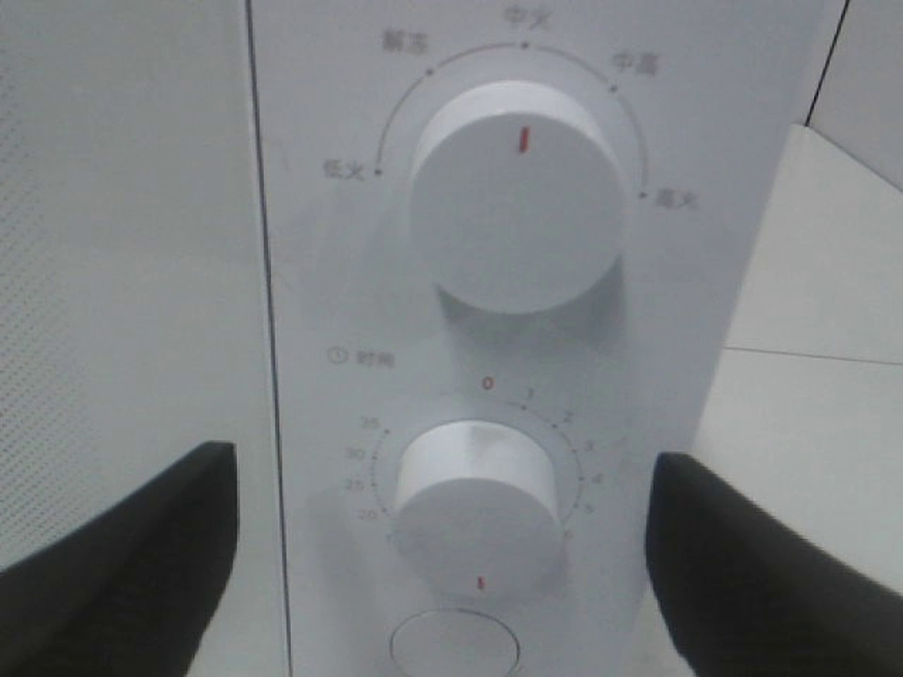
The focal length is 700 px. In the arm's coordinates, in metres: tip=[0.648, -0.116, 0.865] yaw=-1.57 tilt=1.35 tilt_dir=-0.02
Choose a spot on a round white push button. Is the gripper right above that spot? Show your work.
Round white push button: pixel (455, 646)
Going straight down, the gripper lands: below the image
Gap right in the image ≈ 0.010 m
Gap up in the image ≈ 0.028 m
Image right, in the arm's axes = (cos(yaw), sin(yaw)) = (cos(-1.57), sin(-1.57)) = (0.001, -1.000)
Image up, in the arm's axes = (-sin(yaw), cos(yaw)) = (1.000, 0.001)
Move = gap right × image right + gap up × image up = 0.010 × (0.001, -1.000) + 0.028 × (1.000, 0.001) = (0.028, -0.010) m
Goal = tip + move = (0.648, -0.116) + (0.028, -0.010) = (0.676, -0.126) m
Distance to move = √(0.028² + (-0.010)²) = 0.030 m
Lined up (within 0.02 m)? 0.030 ≥ 0.02, so no
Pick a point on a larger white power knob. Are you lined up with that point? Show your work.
Larger white power knob: pixel (519, 196)
Going straight down, the gripper lands: below the image
Gap right in the image ≈ 0.006 m
Gap up in the image ≈ 0.022 m
Image right, in the arm's axes = (cos(yaw), sin(yaw)) = (cos(-1.57), sin(-1.57)) = (0.001, -1.000)
Image up, in the arm's axes = (-sin(yaw), cos(yaw)) = (1.000, 0.001)
Move = gap right × image right + gap up × image up = 0.006 × (0.001, -1.000) + 0.022 × (1.000, 0.001) = (0.022, -0.006) m
Goal = tip + move = (0.648, -0.116) + (0.022, -0.006) = (0.670, -0.122) m
Distance to move = √(0.022² + (-0.006)²) = 0.023 m
Lined up (within 0.02 m)? 0.023 ≥ 0.02, so no
